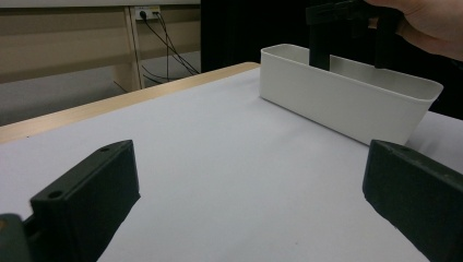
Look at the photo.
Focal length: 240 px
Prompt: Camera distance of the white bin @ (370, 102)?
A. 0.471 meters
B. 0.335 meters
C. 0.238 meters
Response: B.

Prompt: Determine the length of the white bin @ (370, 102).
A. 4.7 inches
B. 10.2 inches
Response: B.

